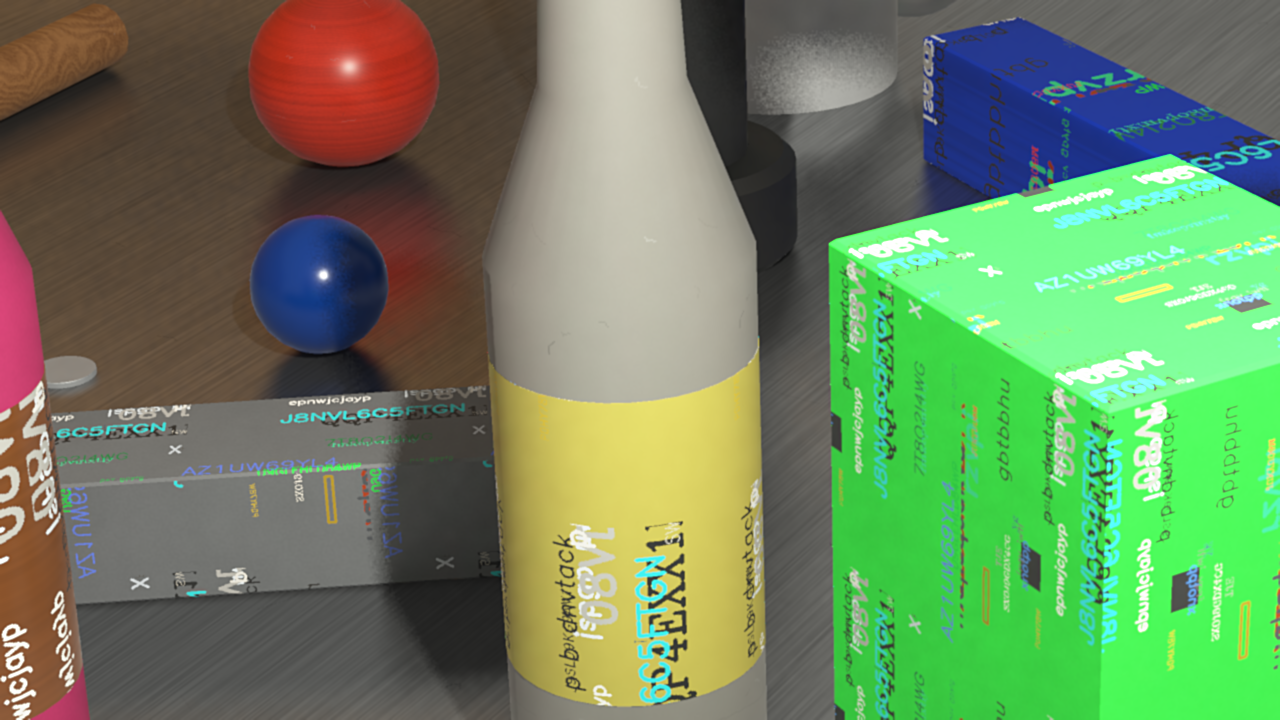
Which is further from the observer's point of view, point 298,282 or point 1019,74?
point 1019,74

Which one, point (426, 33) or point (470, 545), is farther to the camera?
point (426, 33)

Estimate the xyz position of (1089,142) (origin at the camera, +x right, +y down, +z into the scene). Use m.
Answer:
(0.145, -0.070, 1.004)

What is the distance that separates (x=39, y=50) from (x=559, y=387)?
1.852 feet

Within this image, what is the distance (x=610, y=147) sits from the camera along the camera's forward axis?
0.652 metres

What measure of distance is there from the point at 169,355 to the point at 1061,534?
554 mm

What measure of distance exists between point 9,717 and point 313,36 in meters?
0.432

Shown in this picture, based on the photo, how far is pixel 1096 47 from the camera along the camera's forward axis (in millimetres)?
1204

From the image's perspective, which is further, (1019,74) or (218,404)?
(1019,74)

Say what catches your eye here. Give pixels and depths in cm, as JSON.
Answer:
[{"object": "coin", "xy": [69, 371], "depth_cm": 96.2}]

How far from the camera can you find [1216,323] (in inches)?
18.45

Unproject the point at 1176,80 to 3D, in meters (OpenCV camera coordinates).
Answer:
(0.201, -0.105, 1.167)

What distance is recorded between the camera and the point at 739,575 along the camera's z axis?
2.284 feet

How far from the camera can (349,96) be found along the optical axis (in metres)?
1.081

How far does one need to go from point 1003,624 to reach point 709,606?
21.3 centimetres

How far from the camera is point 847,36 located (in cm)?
114.5

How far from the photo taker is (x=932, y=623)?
0.503m

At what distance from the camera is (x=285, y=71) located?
1084 millimetres
